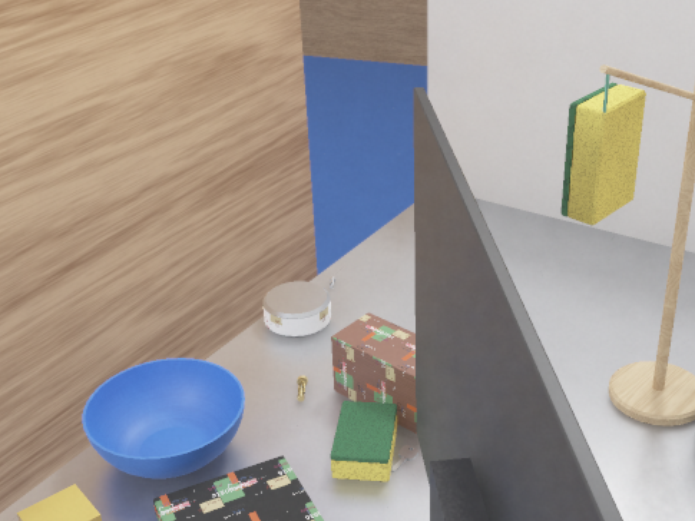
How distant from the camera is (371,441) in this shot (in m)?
1.01

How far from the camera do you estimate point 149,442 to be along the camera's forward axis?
41.77 inches

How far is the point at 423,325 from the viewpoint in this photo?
79.4cm

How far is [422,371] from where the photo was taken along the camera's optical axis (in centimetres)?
82.7

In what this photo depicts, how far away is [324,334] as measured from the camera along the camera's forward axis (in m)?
1.23

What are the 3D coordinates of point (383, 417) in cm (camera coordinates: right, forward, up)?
(3.8, 104.1, -16.4)

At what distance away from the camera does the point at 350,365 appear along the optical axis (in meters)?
1.09

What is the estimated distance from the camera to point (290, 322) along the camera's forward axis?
121.5 centimetres

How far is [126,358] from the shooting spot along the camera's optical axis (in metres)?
1.47

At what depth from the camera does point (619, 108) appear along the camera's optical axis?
2.671ft
